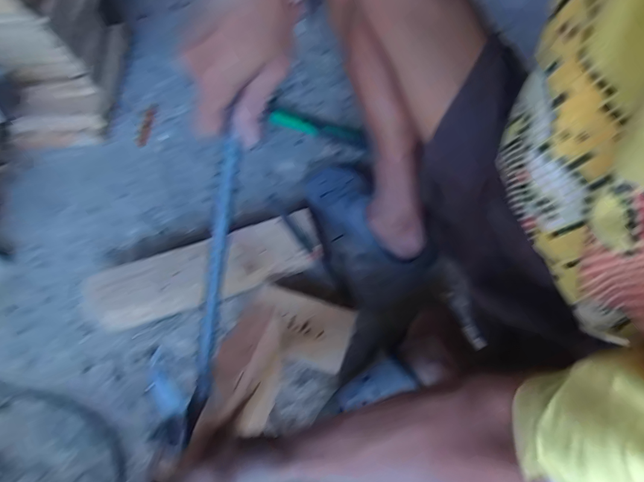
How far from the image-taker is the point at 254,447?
1.169ft

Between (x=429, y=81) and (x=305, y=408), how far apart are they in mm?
512

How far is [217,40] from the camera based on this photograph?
25.7cm

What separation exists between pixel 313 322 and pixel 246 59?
428 millimetres

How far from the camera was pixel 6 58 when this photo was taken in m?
0.723

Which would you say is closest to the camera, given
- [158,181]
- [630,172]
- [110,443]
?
[630,172]

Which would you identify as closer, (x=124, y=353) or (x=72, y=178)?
(x=124, y=353)

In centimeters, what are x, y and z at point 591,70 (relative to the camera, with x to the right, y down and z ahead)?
(15.0, -9.5, 21.0)

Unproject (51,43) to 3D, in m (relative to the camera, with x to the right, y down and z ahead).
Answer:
(-0.495, -0.362, 0.691)

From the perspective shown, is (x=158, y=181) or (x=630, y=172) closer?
(x=630, y=172)

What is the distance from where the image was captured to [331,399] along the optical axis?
0.594m

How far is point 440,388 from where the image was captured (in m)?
0.320

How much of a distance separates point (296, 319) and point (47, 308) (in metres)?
0.470

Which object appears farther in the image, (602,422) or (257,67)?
(257,67)

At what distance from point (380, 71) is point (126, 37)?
0.765 m

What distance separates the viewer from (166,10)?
3.364 ft

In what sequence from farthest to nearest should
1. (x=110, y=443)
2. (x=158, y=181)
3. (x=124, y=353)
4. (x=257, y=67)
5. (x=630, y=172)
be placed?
(x=158, y=181)
(x=124, y=353)
(x=110, y=443)
(x=257, y=67)
(x=630, y=172)

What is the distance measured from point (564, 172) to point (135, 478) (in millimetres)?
683

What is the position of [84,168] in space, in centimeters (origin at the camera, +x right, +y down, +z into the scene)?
(-52.2, -15.9, 82.8)

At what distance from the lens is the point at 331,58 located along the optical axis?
90.5cm

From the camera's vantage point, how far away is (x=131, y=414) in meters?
0.615

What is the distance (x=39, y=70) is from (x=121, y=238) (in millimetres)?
373

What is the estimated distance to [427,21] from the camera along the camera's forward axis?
0.449 m
